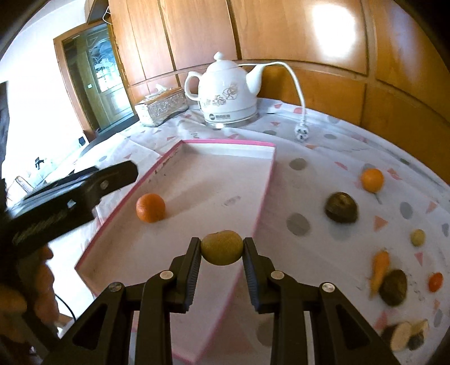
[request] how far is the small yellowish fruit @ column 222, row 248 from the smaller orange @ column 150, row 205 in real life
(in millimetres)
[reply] about 133 millimetres
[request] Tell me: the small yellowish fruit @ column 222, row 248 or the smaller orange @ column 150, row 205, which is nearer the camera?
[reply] the small yellowish fruit
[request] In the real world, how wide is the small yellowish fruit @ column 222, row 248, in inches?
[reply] about 1.1 inches
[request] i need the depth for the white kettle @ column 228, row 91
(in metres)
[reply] about 0.338 metres
